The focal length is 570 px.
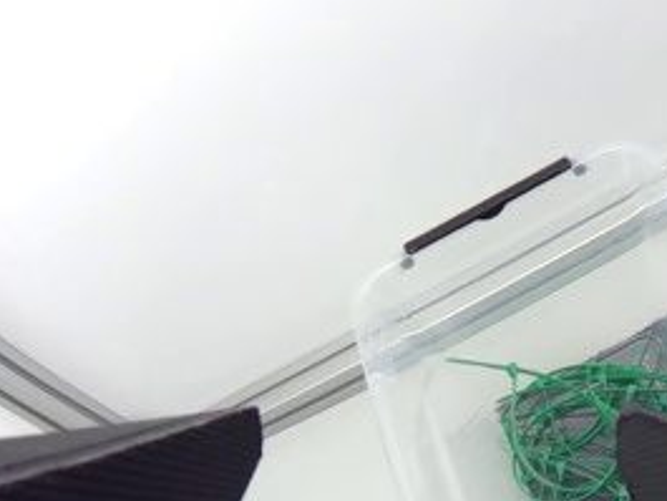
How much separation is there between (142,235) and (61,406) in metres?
0.207

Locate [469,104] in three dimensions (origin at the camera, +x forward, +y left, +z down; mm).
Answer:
(392, -95, -106)

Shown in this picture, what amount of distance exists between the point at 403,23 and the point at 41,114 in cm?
24.9

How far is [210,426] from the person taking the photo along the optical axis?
0.290 feet

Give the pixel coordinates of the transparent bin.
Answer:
[411, 326]

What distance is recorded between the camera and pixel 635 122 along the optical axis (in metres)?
0.418

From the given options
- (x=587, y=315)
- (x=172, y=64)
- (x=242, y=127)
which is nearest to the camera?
(x=172, y=64)

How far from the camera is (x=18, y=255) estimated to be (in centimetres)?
41.7

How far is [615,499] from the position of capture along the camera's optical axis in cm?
29.7

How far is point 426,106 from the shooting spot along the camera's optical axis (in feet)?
1.277

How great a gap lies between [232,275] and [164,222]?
0.077 metres

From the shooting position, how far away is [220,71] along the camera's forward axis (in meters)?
0.351

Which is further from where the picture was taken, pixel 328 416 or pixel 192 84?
pixel 328 416

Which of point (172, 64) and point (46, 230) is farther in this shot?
point (46, 230)

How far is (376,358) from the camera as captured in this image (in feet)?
0.952

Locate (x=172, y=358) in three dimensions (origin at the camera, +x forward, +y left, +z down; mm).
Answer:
(521, 155, 100)

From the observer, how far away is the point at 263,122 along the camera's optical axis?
380 millimetres

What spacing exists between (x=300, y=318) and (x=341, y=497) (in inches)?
6.41
